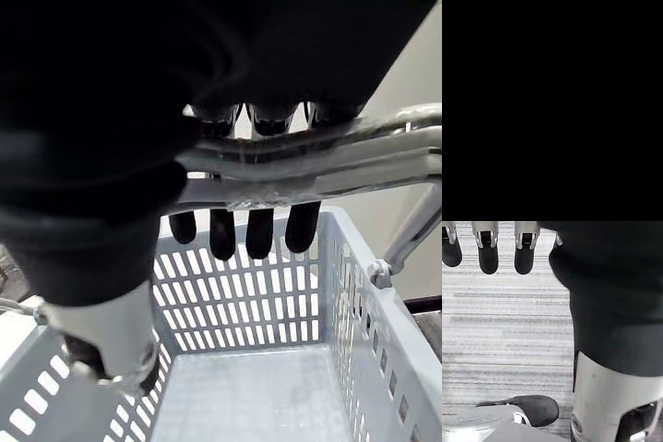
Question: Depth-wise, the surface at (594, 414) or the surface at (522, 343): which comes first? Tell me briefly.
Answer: The surface at (594, 414), by the look of it.

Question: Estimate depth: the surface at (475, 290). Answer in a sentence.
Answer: I'd estimate 629 mm.

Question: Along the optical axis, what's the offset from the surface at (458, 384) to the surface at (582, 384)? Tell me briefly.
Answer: Looks like -474 mm.

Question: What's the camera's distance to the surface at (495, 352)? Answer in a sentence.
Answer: I'd estimate 589 mm.

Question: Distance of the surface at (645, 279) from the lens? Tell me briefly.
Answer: 60 mm, roughly.

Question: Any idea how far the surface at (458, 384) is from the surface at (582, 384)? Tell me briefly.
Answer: Best guess: 542 mm.

